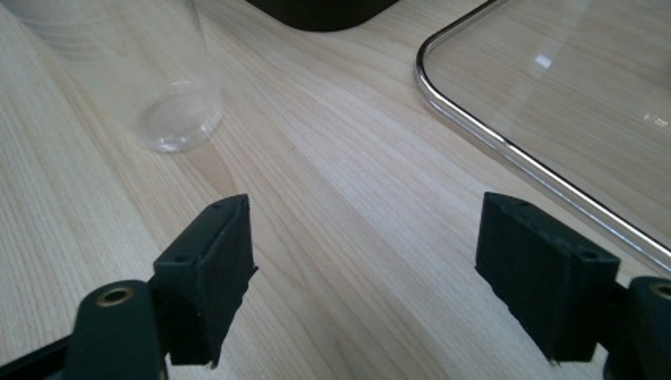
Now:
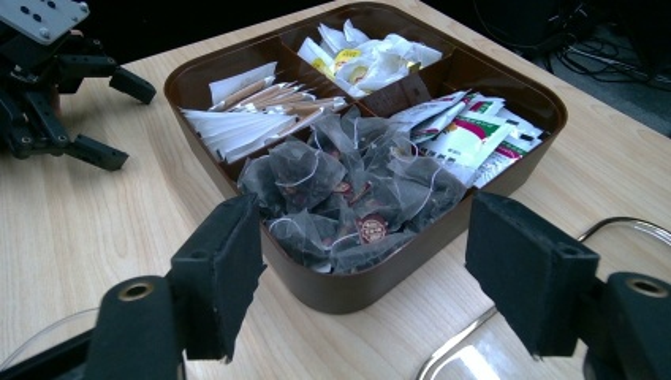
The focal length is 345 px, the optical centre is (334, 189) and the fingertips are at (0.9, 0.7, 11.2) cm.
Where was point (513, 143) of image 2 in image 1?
out of view
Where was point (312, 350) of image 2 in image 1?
[312, 57]
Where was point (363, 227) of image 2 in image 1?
out of view
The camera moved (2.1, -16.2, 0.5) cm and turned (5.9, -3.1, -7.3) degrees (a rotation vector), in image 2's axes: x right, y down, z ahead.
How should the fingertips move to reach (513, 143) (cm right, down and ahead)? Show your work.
Same point in image 1: out of view, so can't triangulate
Depth ≈ 27.1 cm
Right of the camera = (x - centre x) * depth / focal length = (513 - 334) * 27.1 / 345 = 14.1 cm
Down from the camera = (y - centre y) * depth / focal length = (143 - 189) * 27.1 / 345 = -3.6 cm
From the fingertips = (right, down, depth) - fingertips = (14.1, -3.6, 27.1) - (0.9, 0.7, 11.2) = (13.2, -4.3, 15.9) cm
Between the fingers? no
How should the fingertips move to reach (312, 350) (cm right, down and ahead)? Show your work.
Same point in image 1: (312, 57)
Lens distortion: small
Corrected for the turn = (312, 57) rotated by (-5.9, 3.1, 7.3) degrees = (345, 96)
Disparity in y = 96 - 350 = -254 px
Pixels from centre = 96 - 189 = -93 px
Depth = (focal length * move down - pixels from centre * move ahead) / disparity = (345 * (-16.2) - (-93) * 0.5) / (-254) = (-5589 - (-46.5)) / (-254) = -5542.5 / (-254) = 21.8 cm
Right of the camera = (x - centre x) * depth / focal length = (312 - 334) * 21.8 / 345 = -1.4 cm
Down from the camera = (y - centre y) * depth / focal length = (350 - 189) * 21.8 / 345 = 10.2 cm
From the fingertips = (right, down, depth) - fingertips = (-1.4, 10.2, 21.8) - (0.9, 0.7, 11.2) = (-2.3, 9.5, 10.6) cm
Between the fingers? no
